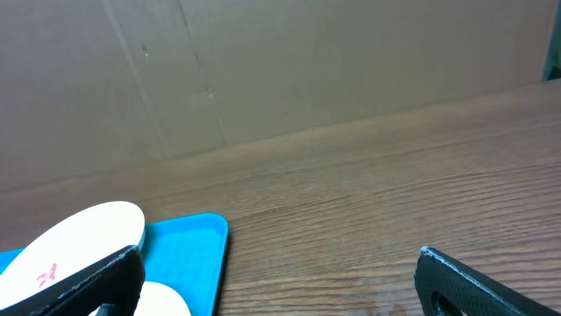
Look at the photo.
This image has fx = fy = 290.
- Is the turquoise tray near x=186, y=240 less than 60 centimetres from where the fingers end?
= yep
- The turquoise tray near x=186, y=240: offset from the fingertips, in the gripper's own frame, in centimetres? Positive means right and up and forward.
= [-12, -19, 23]
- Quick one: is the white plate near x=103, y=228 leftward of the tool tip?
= yep
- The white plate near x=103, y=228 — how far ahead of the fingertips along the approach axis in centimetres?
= 27
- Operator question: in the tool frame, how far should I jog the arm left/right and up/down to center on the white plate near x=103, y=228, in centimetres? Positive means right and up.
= [-26, -20]
